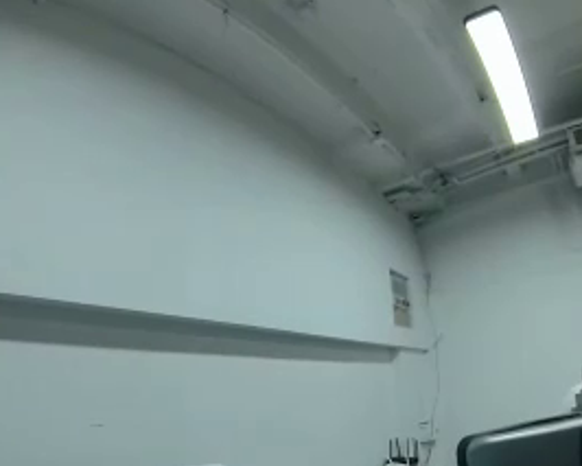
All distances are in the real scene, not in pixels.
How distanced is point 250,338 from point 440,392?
256.8 centimetres

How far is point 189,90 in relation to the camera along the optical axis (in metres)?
2.003

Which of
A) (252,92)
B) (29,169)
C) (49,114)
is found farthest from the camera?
(252,92)

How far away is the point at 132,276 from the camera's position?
1.357 meters

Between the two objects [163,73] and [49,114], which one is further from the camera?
[163,73]

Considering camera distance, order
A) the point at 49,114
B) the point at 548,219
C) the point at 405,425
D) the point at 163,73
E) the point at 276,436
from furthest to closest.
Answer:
1. the point at 548,219
2. the point at 405,425
3. the point at 163,73
4. the point at 276,436
5. the point at 49,114

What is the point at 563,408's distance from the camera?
7.593 ft

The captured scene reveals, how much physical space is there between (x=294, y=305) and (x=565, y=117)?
10.083 ft

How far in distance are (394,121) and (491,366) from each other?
8.479 feet

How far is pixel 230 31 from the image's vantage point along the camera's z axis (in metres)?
1.999

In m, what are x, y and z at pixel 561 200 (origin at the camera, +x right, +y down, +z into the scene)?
(2.793, -0.515, 3.034)

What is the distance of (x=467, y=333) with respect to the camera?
3229 mm

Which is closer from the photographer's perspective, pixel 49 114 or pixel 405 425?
pixel 49 114

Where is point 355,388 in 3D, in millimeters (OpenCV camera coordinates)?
(532, 1222, 2413)

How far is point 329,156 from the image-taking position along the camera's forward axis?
2949 millimetres

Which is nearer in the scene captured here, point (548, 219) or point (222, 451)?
point (222, 451)

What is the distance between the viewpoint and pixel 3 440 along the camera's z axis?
0.829m

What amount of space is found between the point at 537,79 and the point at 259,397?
320.6 cm

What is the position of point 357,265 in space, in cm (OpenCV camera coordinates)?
(55.2, 25.9, 272.9)

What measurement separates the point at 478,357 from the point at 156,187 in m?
3.359

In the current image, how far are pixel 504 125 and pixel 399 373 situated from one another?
96.51 inches

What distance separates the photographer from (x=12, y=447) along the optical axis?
2.750ft

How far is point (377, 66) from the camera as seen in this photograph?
2.485m
